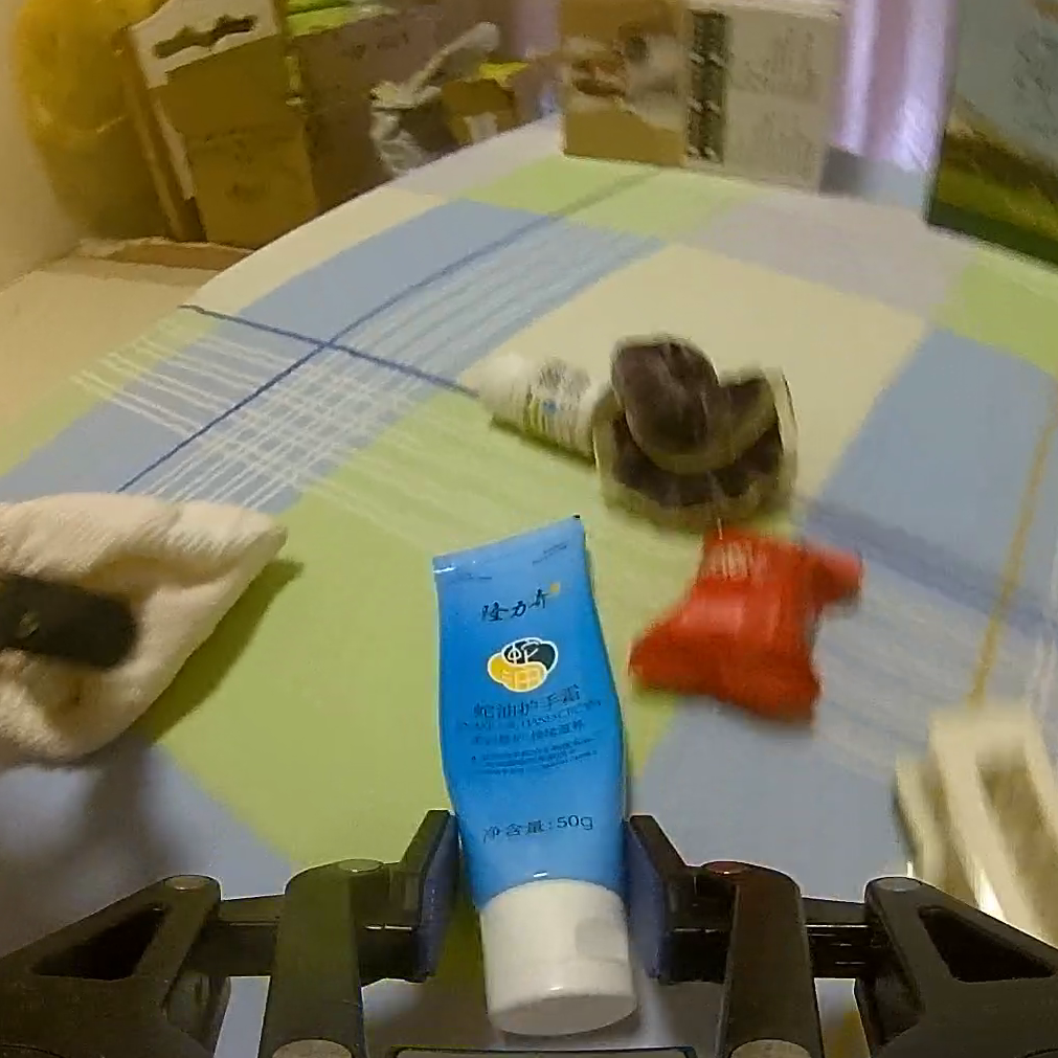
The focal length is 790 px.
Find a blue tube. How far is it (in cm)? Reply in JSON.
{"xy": [533, 698], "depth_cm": 15.2}
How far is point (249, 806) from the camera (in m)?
0.176
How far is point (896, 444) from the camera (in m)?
0.256
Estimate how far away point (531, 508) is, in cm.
24.0
